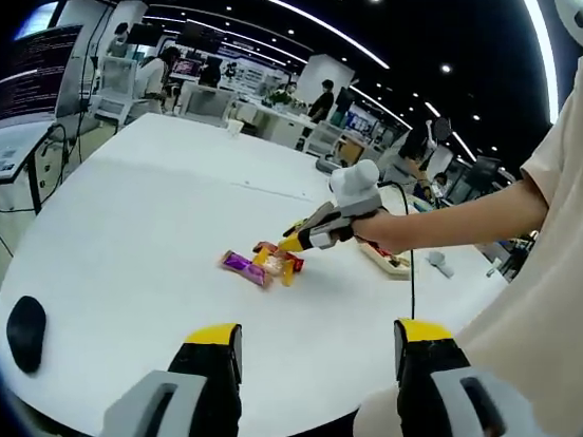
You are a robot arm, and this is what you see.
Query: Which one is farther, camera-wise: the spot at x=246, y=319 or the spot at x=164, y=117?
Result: spot at x=164, y=117
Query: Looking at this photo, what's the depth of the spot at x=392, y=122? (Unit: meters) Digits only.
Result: 4.964
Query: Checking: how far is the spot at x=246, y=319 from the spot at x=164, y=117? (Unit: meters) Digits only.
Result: 1.017
